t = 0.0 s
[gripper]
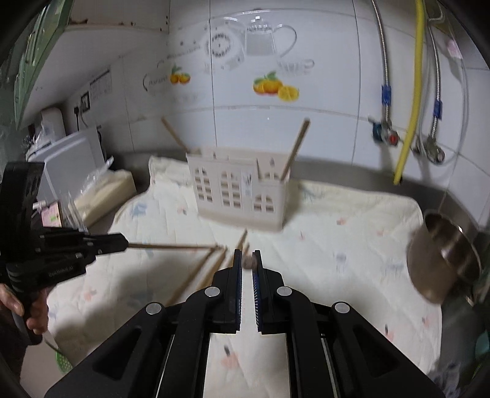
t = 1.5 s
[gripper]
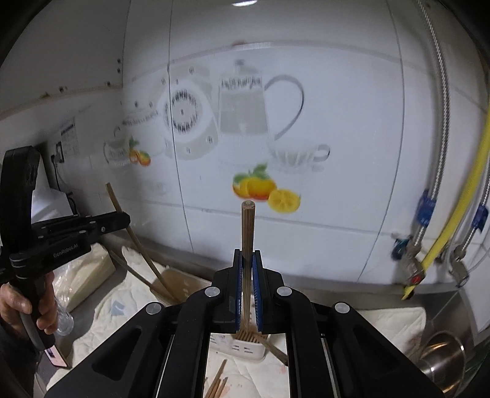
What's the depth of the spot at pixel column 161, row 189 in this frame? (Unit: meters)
0.327 metres

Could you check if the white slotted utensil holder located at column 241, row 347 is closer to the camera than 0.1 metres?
no

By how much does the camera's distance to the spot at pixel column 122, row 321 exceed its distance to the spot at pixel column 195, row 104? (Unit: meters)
0.073 metres

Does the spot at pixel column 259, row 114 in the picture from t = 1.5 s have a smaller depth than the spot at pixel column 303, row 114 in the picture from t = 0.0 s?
yes

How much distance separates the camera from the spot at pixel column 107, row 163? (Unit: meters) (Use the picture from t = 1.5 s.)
0.353 metres

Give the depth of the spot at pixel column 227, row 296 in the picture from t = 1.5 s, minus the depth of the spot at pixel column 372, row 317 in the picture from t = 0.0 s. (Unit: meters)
-0.111 metres

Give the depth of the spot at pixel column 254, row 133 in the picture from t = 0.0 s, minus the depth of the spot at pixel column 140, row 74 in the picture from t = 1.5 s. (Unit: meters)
0.183 metres

